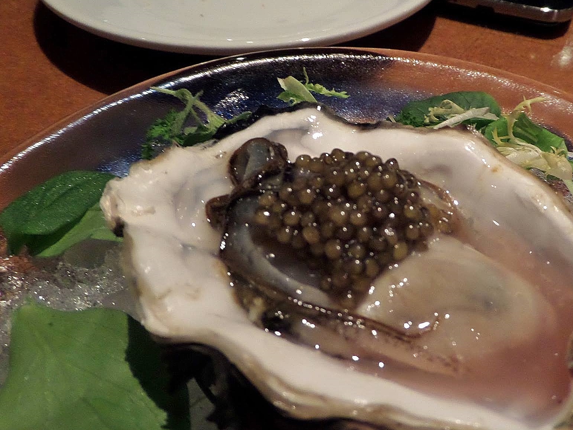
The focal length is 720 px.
Operator: How far apart are the caviar roe cluster at pixel (349, 216) and the white oyster shell interior at pixel (440, 286) in real space, point to point?
Robot: 2.4 centimeters
Operator: I'm about to grab the caviar roe cluster at pixel (349, 216). How wide is it?
Robot: 3.6 centimeters
Operator: Compare the green herb sprig at pixel (180, 120) with the white oyster shell interior at pixel (440, 286): which one is closer to the camera?
Robot: the white oyster shell interior
